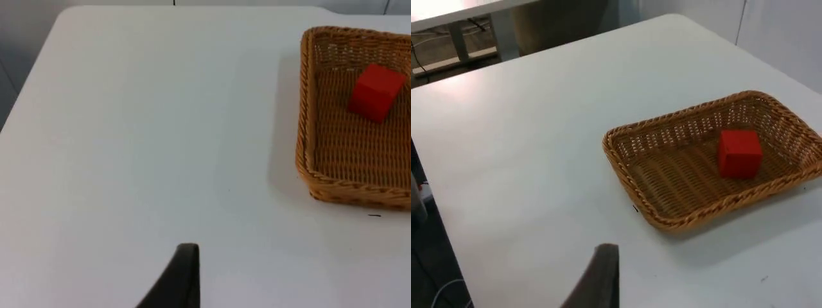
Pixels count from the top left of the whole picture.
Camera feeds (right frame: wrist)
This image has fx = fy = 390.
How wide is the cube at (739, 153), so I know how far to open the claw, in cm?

About 6.1 cm

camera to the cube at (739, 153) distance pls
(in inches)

About 20.9 in

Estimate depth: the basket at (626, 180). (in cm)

About 50.4 cm

